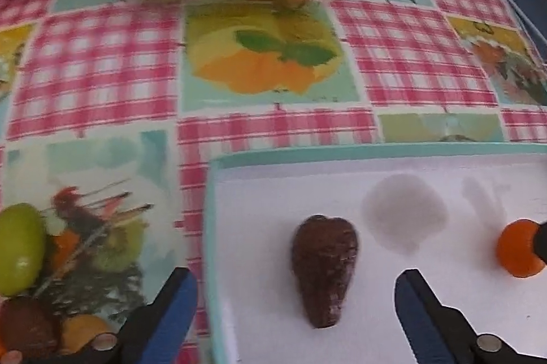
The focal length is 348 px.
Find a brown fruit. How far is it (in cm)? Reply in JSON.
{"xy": [324, 267], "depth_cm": 15.8}
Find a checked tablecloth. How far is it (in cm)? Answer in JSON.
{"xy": [107, 76], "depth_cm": 19.9}
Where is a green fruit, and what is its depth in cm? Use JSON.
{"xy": [13, 256], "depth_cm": 12.9}
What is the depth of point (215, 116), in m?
0.201
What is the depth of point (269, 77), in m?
0.218
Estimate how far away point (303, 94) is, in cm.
21.7
